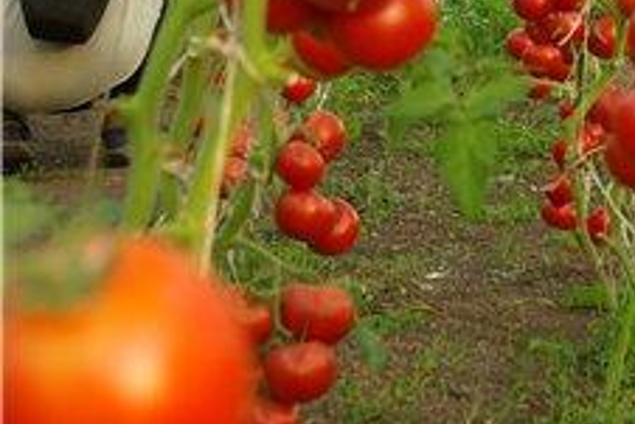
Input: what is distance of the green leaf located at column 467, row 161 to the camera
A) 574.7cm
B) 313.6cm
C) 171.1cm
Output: C) 171.1cm
